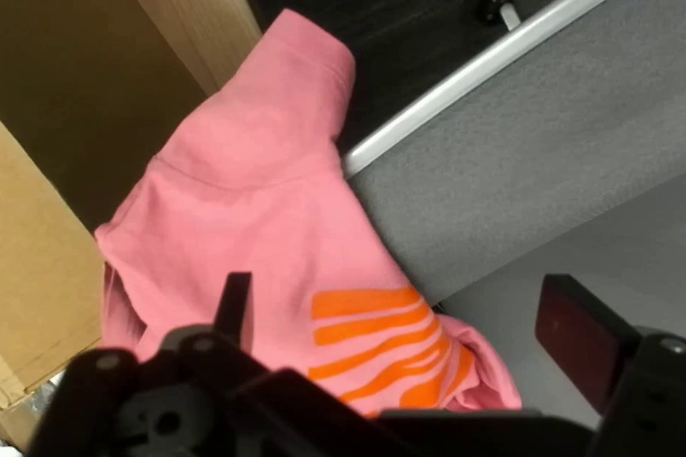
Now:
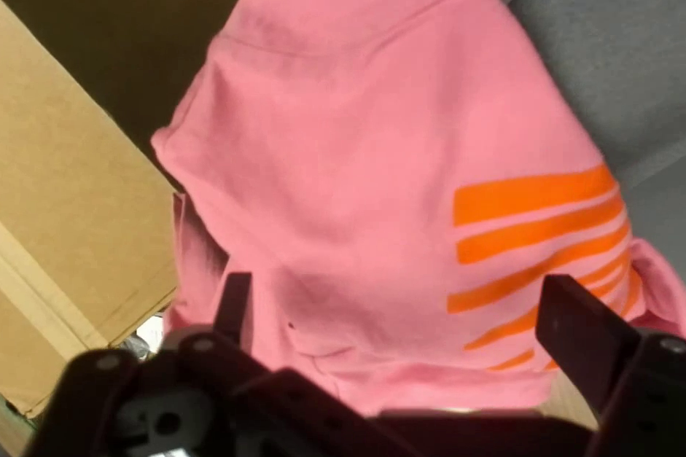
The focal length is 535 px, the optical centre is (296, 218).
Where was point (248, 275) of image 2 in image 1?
on the gripper
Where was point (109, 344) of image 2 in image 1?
[25, 389]
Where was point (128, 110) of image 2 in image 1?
[72, 183]
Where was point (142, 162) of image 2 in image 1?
[78, 229]
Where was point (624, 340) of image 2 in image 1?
on the gripper
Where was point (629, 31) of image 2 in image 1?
[420, 207]
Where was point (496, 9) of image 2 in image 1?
[340, 183]
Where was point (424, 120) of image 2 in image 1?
[293, 246]
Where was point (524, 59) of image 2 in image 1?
[356, 216]
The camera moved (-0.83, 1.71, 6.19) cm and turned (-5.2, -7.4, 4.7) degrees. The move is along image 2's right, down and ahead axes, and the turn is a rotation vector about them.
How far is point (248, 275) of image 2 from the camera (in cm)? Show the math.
In image 1: it moves with the camera, so can't triangulate
Depth by eye ~ 15.1 cm
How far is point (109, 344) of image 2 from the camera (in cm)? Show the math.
In image 1: (25, 389)
Lens distortion: small
Without the rotation = (25, 389) rotated by (5.2, 7.4, -4.7) degrees = (124, 347)
Disparity in x = 124 - 109 = 15 px
Pixels from centre = 124 - 296 = -172 px
Depth = (focal length * move right - pixels from centre * move ahead) / disparity = (535 * (-0.83) - (-172) * 6.19) / 15 = (-444.05 - (-1064.68)) / 15 = 620.63 / 15 = 41.4 cm
